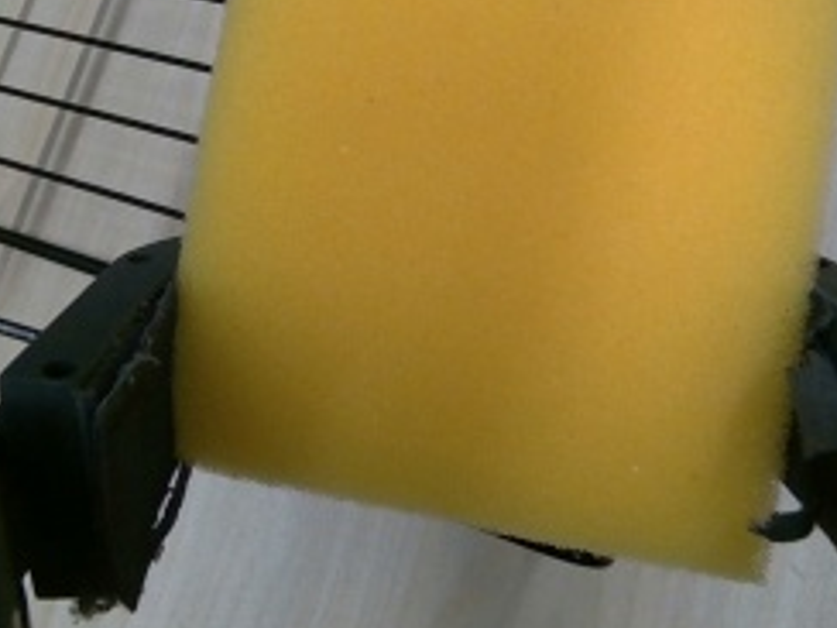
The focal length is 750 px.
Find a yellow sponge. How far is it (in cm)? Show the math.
Pixel: (499, 245)
Edge pixels: (211, 107), (816, 208)
Span in the image = sqrt((816 - 211)^2 + (208 - 107)^2) = 613 px
Actual span ≈ 6.6 cm
Depth = focal length * actual span / span in the image = 750 * 6.6 / 613 = 8.1 cm
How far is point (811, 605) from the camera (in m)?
0.159
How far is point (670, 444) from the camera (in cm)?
7.6
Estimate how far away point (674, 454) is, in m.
0.076
